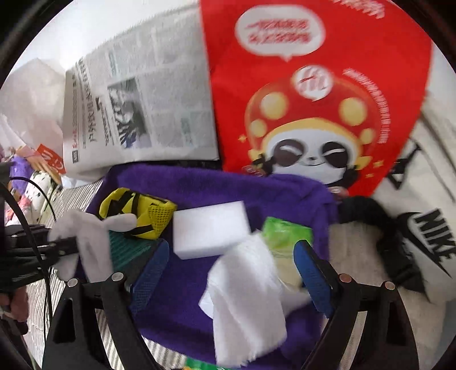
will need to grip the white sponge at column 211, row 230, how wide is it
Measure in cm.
5 centimetres

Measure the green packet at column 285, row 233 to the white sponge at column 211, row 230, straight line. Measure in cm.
8 centimetres

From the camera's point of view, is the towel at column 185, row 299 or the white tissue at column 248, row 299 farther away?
the towel

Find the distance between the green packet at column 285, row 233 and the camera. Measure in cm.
17 centimetres

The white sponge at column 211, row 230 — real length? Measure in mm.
81 millimetres

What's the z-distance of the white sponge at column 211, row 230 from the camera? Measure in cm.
17 centimetres

